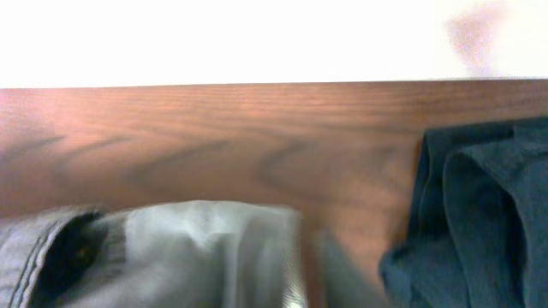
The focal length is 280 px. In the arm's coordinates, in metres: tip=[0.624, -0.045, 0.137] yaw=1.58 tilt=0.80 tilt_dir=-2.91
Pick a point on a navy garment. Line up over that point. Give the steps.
Navy garment: pixel (468, 262)
Where the gripper would land: (309, 254)
Error right in the image ≈ 0.093 m
Error up in the image ≈ -0.004 m
Image right, in the arm's axes = (cos(yaw), sin(yaw)) = (cos(1.58), sin(1.58)) = (-0.009, 1.000)
Image up, in the arm's axes = (-sin(yaw), cos(yaw)) = (-1.000, -0.009)
Move = error right × image right + error up × image up = 0.093 × (-0.009, 1.000) + (-0.004) × (-1.000, -0.009) = (0.003, 0.093) m
Target = tip + move = (0.624, -0.045) + (0.003, 0.093) = (0.627, 0.048) m
Distance to move = √(0.003² + 0.093²) = 0.093 m
Lined up before moving (within 0.02 m)? 0.093 ≥ 0.02, so no
